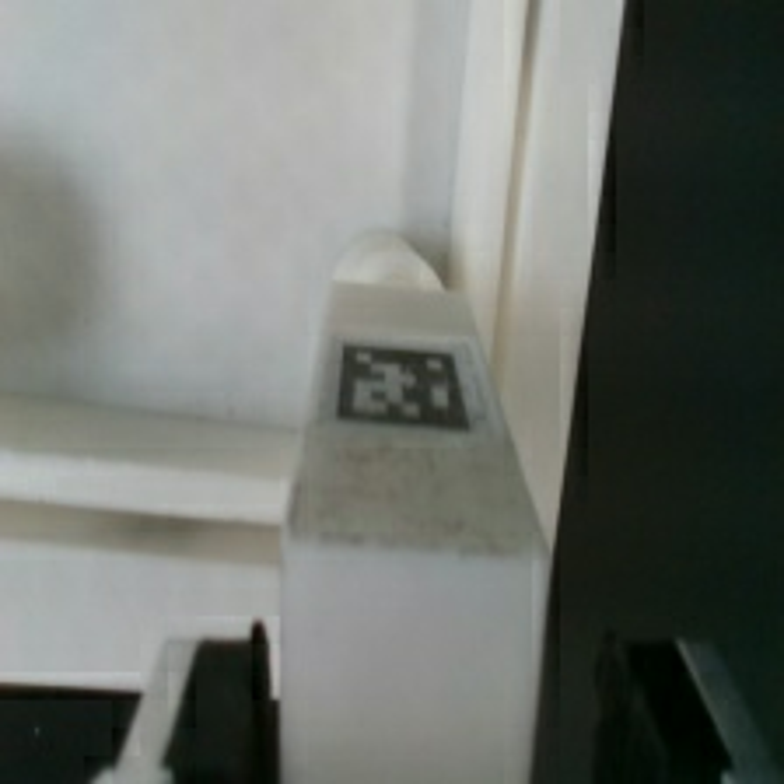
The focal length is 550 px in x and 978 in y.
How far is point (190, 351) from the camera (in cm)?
15.1
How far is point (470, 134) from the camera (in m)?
0.15
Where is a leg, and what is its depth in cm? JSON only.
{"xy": [407, 526], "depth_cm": 6.4}
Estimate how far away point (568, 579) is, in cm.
18.5
